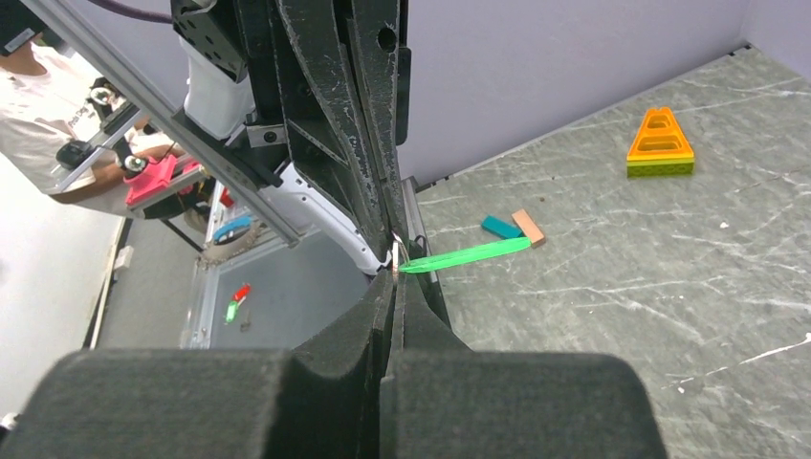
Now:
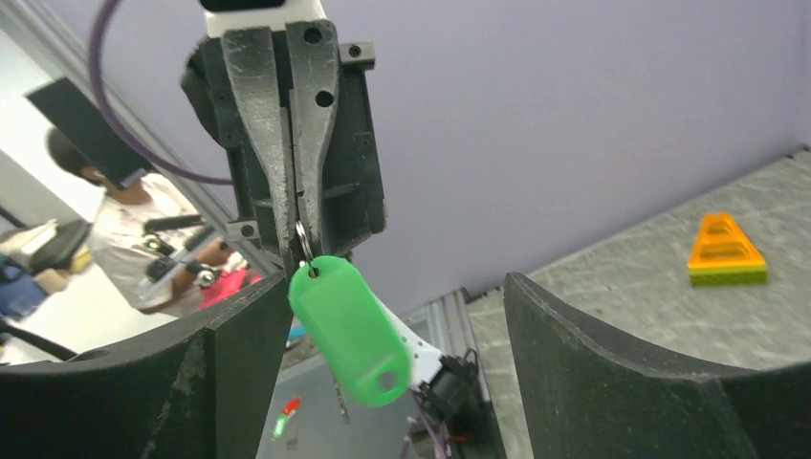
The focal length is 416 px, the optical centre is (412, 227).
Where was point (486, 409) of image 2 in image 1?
[434, 289]
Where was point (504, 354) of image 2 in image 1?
[452, 239]
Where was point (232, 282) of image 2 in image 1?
[163, 170]
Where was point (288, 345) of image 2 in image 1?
[231, 236]
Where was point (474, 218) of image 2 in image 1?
[427, 104]
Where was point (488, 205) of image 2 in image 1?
[441, 90]
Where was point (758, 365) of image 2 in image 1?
[673, 246]
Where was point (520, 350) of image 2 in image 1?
on the gripper
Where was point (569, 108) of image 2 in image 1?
out of view
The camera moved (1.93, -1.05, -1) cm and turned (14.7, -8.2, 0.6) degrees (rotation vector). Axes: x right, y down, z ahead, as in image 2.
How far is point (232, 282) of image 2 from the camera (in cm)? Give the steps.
In image 1: (163, 170)
Lens distortion: small
With the camera's turn undone = (163, 170) rotated by (-14.7, 8.2, -0.6) degrees = (238, 280)
Shift in x = 238 - 232 = 6 px, too small to triangulate
Estimated depth ≈ 142.3 cm
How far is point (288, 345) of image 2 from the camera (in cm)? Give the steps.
In image 1: (231, 236)
Lens distortion: small
With the camera's turn undone = (231, 236) rotated by (-14.7, 8.2, -0.6) degrees = (293, 344)
Shift in x = 293 - 288 = 5 px, too small to triangulate
Estimated depth ≈ 108.1 cm
